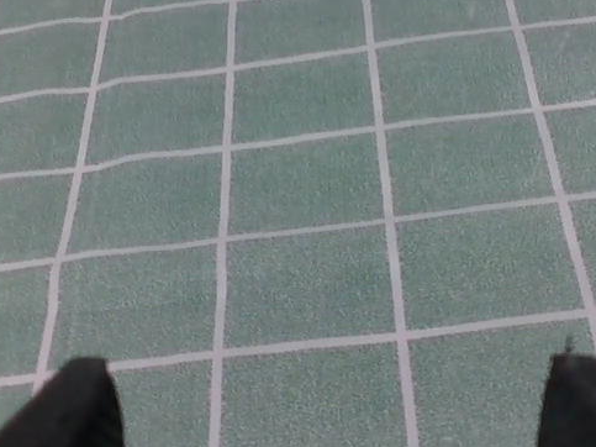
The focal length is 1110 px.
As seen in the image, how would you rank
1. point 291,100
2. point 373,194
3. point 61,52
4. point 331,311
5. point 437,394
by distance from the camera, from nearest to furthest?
point 437,394
point 331,311
point 373,194
point 291,100
point 61,52

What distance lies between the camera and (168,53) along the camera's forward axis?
38.6cm

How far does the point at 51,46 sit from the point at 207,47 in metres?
0.060

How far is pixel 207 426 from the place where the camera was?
28.1 centimetres

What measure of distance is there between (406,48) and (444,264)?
9.5 cm

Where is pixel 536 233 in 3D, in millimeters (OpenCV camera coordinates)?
(65, 3, 305)

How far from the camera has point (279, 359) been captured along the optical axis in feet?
0.955

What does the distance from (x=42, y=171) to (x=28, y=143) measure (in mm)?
15

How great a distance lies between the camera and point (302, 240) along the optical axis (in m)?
0.317

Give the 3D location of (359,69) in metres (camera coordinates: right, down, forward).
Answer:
(0.020, -0.051, 0.365)

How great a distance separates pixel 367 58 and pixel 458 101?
39mm

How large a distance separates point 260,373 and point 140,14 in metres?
0.170

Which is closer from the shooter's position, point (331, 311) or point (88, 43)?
point (331, 311)

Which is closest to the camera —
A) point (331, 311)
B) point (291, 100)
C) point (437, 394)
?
point (437, 394)

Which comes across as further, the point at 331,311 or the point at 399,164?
the point at 399,164

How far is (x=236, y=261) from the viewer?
0.316 meters

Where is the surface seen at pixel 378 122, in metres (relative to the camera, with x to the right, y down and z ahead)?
(0.025, -0.031, 0.346)

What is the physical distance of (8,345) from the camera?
12.15 inches

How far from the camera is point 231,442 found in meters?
0.277

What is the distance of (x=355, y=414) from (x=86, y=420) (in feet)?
0.588

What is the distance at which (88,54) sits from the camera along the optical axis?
1.291ft

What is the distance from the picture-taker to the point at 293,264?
312mm

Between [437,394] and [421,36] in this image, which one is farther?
[421,36]
